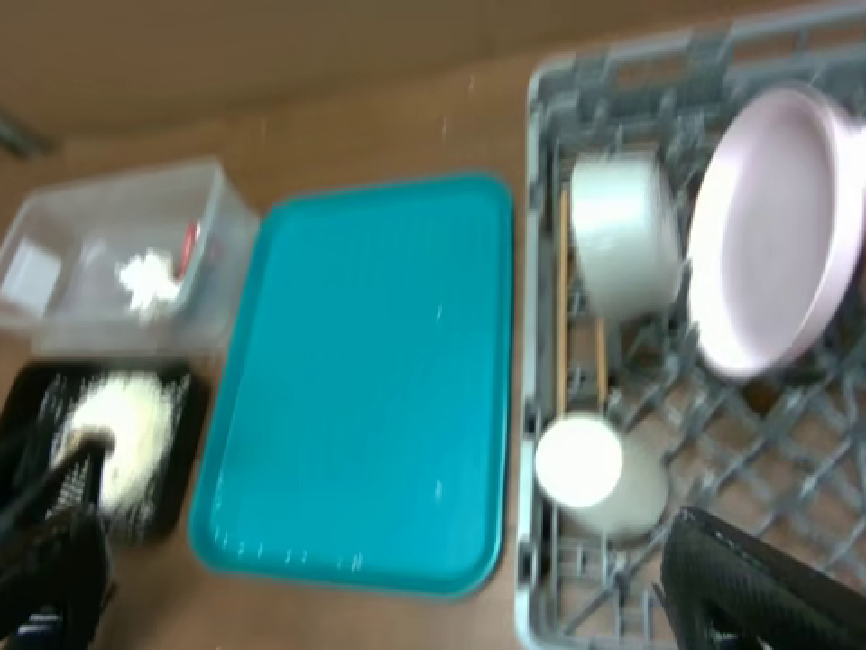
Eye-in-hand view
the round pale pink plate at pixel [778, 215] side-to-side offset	26.3 centimeters to the right.
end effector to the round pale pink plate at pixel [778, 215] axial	31.4 centimeters.
